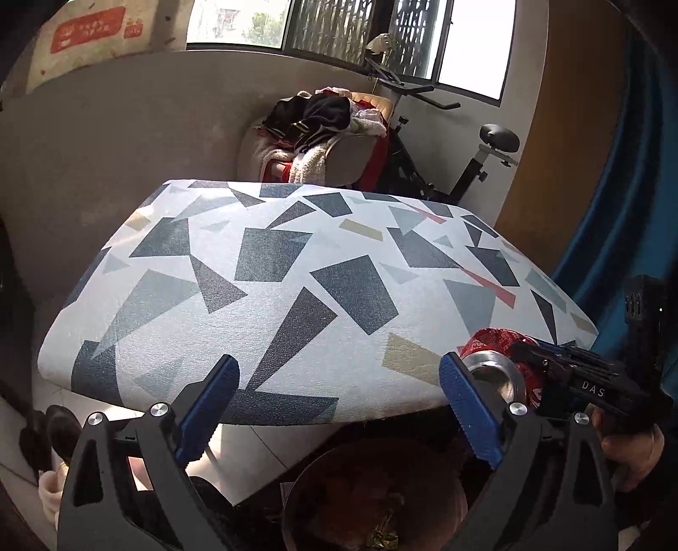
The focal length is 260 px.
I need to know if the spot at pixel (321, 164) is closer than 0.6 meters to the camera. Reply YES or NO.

NO

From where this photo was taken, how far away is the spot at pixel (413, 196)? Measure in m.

1.190 meters

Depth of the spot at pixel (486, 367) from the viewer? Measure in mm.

154 millimeters

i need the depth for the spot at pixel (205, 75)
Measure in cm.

77.4 centimeters

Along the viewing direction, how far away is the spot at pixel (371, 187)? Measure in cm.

118.1 centimeters

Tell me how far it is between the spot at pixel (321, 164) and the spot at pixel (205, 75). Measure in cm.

73.1 centimeters

